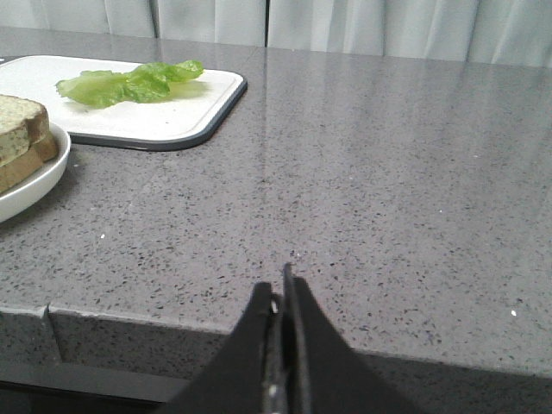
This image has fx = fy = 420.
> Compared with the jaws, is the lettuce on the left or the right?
left
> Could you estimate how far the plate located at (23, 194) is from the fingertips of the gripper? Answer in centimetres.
20.4
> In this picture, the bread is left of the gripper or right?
left
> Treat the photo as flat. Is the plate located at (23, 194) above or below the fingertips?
above
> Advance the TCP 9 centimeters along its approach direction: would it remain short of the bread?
yes
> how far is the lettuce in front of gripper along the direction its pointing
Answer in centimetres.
33.4
